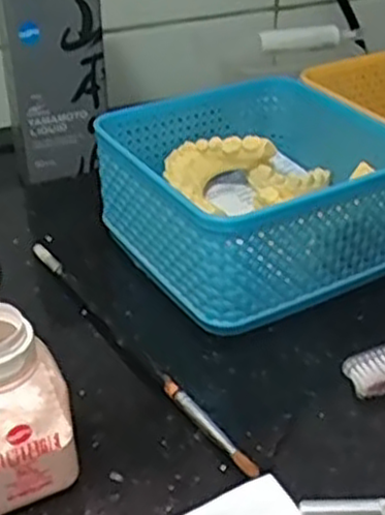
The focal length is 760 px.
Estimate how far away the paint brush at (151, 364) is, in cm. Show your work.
Edge pixels: (33, 248), (254, 477)
Actual size across the view ≈ 14.2 cm
Size in the image = √((254 - 33)² + (477 - 248)²) = 318 px
Depth = focal length × actual size / size in the image = 760 × 14.2 / 318 = 33.9 cm
